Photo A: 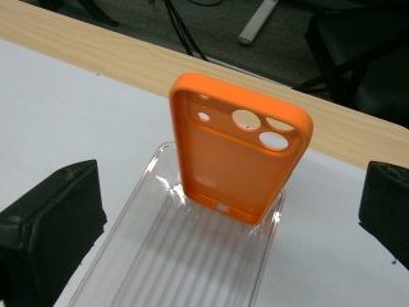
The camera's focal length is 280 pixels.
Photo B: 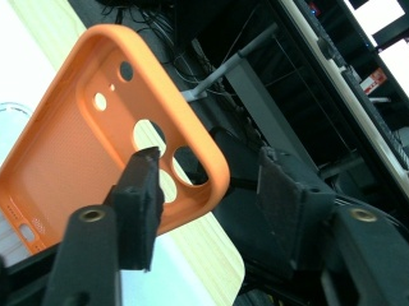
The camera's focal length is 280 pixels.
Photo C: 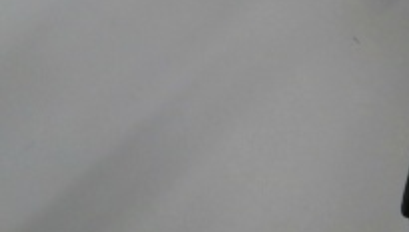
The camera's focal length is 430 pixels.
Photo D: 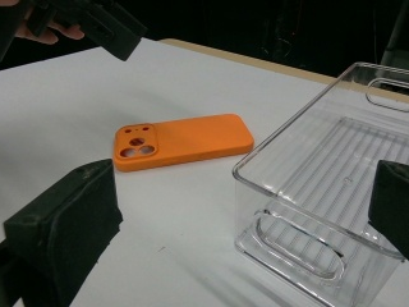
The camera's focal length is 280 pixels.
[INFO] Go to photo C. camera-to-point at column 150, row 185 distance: 21.2 centimeters.
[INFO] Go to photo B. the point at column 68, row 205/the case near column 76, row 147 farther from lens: The point at column 68, row 205.
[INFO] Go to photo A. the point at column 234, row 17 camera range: 144.4 centimeters.
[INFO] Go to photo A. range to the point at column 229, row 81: 37.9 centimeters.
